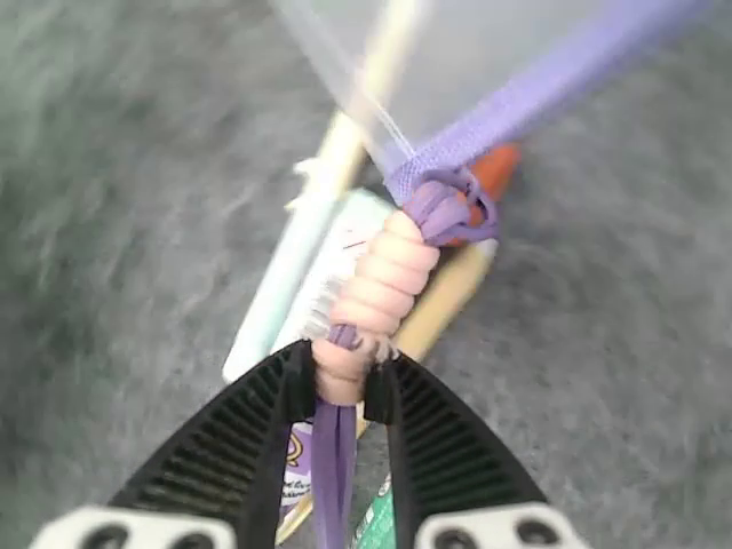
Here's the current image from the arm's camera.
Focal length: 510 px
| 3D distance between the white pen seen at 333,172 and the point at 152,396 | 10.0 centimeters. |
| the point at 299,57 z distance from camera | 17.4 centimeters. |
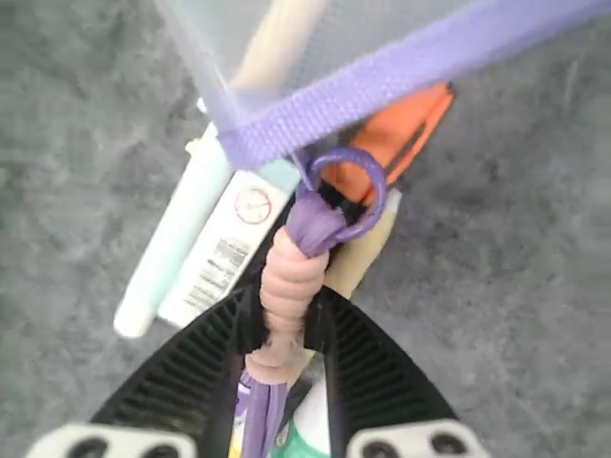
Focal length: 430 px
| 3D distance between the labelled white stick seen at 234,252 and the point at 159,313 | 3.3 centimeters. |
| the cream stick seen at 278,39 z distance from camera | 12.0 centimeters. |
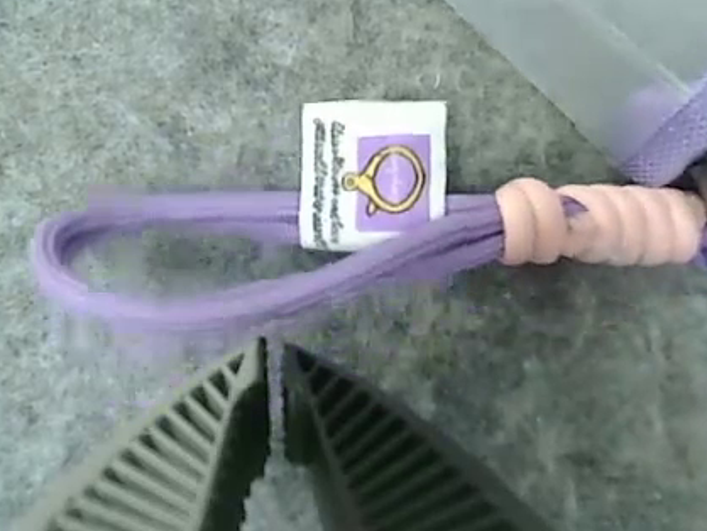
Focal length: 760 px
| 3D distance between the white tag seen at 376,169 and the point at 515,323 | 4.2 centimeters. |
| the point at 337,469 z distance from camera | 10.0 centimeters. |
